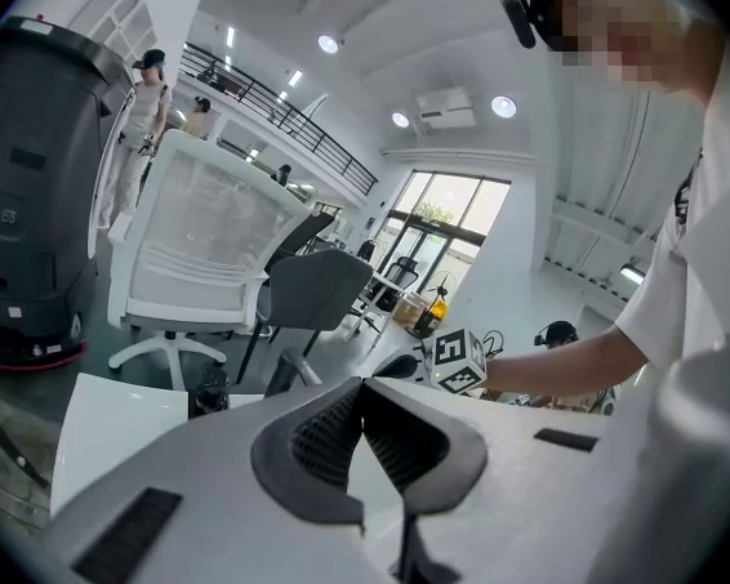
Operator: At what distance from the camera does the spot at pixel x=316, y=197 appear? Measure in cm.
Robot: ~615.4 cm
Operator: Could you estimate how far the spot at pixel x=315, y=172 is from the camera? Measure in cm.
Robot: ~473.5 cm
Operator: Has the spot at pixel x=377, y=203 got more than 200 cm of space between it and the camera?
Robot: yep
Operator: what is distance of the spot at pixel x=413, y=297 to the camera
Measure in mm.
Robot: ~4309 mm
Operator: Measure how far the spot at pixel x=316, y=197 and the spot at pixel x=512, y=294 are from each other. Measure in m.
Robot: ~6.288 m
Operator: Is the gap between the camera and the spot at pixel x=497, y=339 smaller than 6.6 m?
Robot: yep
